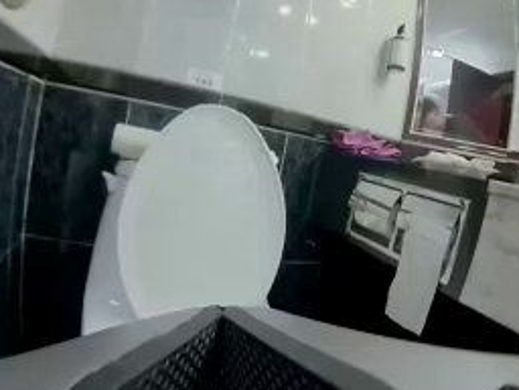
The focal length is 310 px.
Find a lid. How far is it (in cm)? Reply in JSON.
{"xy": [203, 216], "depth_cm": 62.1}
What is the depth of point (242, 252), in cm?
63.7
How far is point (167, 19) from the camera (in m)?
0.773
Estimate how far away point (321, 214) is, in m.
0.896
